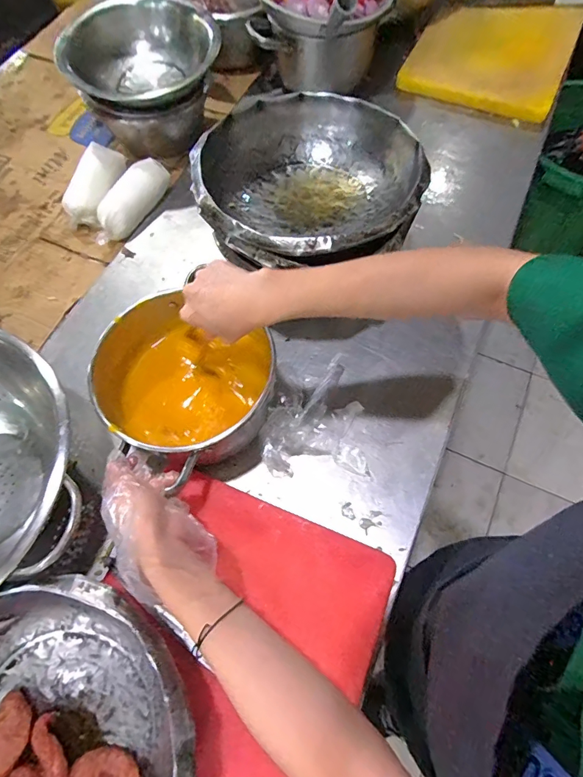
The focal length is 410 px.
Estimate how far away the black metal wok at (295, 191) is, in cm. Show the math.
Endpoints: (190, 179), (430, 179)
Physical size: about 31.1 cm
Size in the image = 430 - 190 = 240 px
Depth = focal length * physical size / size in the image = 410 * 31.1 / 240 = 53.1 cm
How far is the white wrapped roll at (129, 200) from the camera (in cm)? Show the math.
Endpoints: (163, 165), (102, 235)
Physical size: about 15.8 cm
Size in the image = sqrt((163 - 102)^2 + (235 - 165)^2) = 93 px
Depth = focal length * physical size / size in the image = 410 * 15.8 / 93 = 69.7 cm
